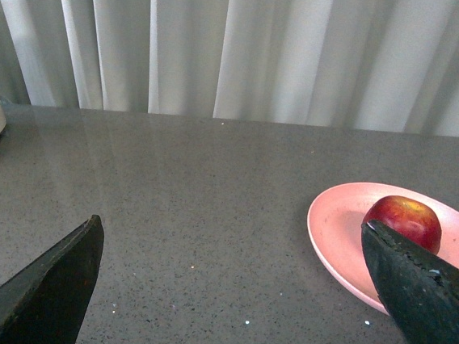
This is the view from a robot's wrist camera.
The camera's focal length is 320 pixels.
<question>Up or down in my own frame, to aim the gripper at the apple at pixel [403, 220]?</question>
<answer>Down</answer>
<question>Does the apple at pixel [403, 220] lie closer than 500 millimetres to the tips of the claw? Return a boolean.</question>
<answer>True</answer>
